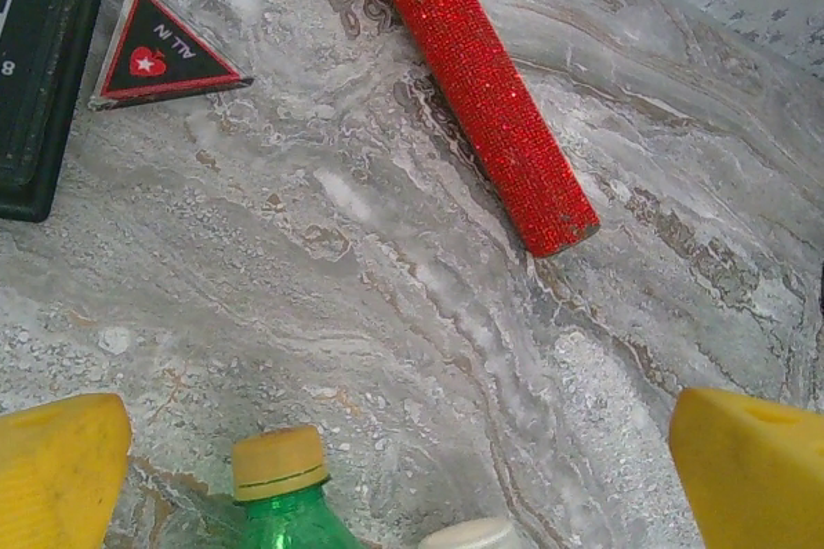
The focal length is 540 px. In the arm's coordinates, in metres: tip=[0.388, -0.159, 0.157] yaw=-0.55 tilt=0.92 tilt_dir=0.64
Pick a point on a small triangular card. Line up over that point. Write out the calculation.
Small triangular card: pixel (159, 60)
Spot straight below the gripper: (262, 430)
Error right in the picture ≈ -0.052 m
Error up in the picture ≈ 0.150 m
Picture right, in the arm's axes = (cos(yaw), sin(yaw)) = (cos(-0.55), sin(-0.55)) = (0.853, -0.523)
Picture up, in the arm's axes = (-sin(yaw), cos(yaw)) = (0.523, 0.853)
Move = error right · picture right + error up · picture up = -0.052 · (0.853, -0.523) + 0.150 · (0.523, 0.853) = (0.034, 0.155) m
Goal = tip + move = (0.388, -0.159) + (0.034, 0.155) = (0.422, -0.004) m
Distance to move = √(0.034² + 0.155²) = 0.159 m
Lined up already (within 0.02 m)? 0.159 ≥ 0.02, so no
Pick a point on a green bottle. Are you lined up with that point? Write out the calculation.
Green bottle: pixel (279, 469)
Spot straight below the gripper: (262, 430)
Error right in the picture ≈ 0.006 m
Error up in the picture ≈ -0.012 m
Picture right, in the arm's axes = (cos(yaw), sin(yaw)) = (cos(-0.55), sin(-0.55)) = (0.853, -0.523)
Picture up, in the arm's axes = (-sin(yaw), cos(yaw)) = (0.523, 0.853)
Move = error right · picture right + error up · picture up = 0.006 · (0.853, -0.523) + (-0.012) · (0.523, 0.853) = (-0.001, -0.013) m
Goal = tip + move = (0.388, -0.159) + (-0.001, -0.013) = (0.387, -0.172) m
Distance to move = √((-0.001)² + (-0.013)²) = 0.013 m
Lined up (within 0.02 m)? 0.013 < 0.02, so yes
